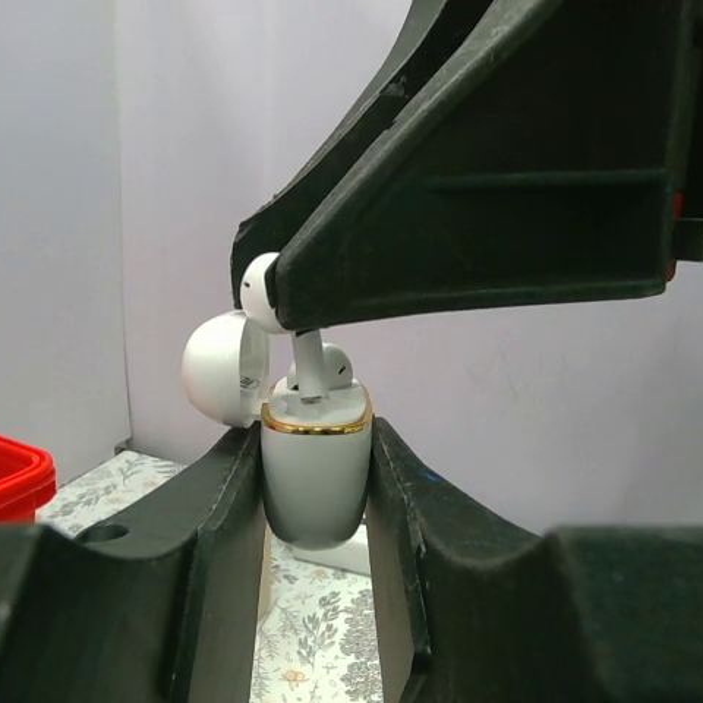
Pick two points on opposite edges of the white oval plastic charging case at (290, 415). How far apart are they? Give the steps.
Actual size ≈ 5.2 cm
Endpoints: (227, 314), (359, 523)
Apparent size = √((359 − 227)² + (523 − 314)²) = 247 px
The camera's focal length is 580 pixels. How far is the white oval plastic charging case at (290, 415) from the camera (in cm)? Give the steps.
Distance = focal length × actual size / apparent size = 580 × 5.2 / 247 = 12.2 cm
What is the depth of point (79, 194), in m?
0.781
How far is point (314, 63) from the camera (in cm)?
70.1
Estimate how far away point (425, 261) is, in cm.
10.8
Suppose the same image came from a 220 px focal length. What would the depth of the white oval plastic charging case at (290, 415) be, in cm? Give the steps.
Distance = focal length × actual size / apparent size = 220 × 5.2 / 247 = 4.6 cm
